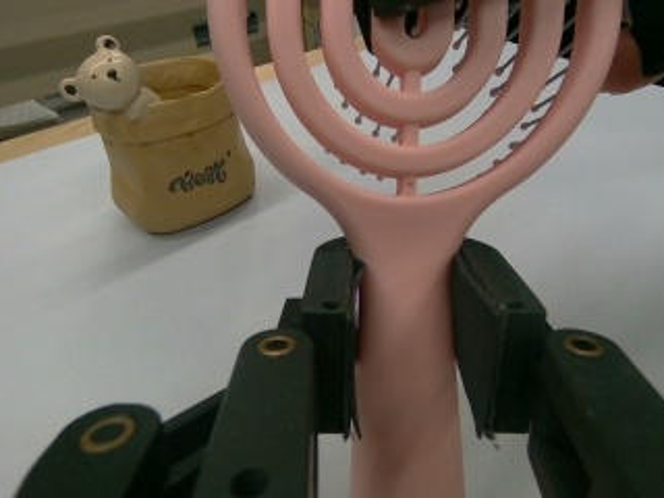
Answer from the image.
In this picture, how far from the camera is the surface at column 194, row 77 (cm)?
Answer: 27.7 cm.
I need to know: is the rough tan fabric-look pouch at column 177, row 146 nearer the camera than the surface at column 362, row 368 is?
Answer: No.
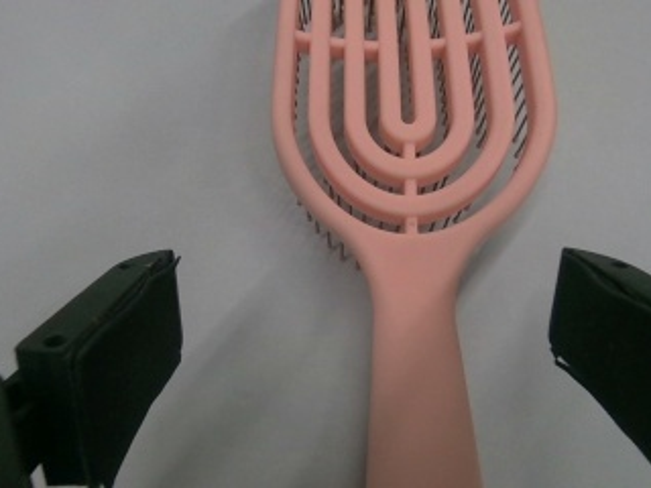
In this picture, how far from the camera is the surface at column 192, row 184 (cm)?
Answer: 14.1 cm.
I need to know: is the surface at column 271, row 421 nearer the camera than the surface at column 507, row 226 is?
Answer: Yes.
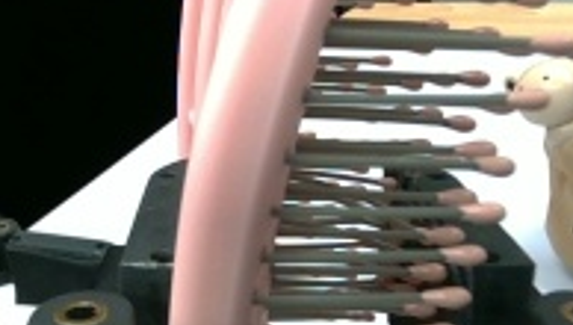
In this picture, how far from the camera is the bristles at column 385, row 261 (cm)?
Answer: 8.2 cm.
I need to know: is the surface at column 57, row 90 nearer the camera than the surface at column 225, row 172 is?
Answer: No.
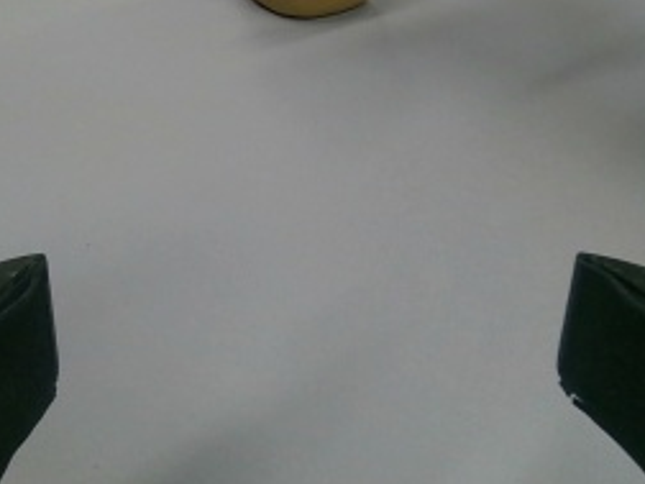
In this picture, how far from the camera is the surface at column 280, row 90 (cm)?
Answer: 26.4 cm.
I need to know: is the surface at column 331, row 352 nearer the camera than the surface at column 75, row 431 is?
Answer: No.
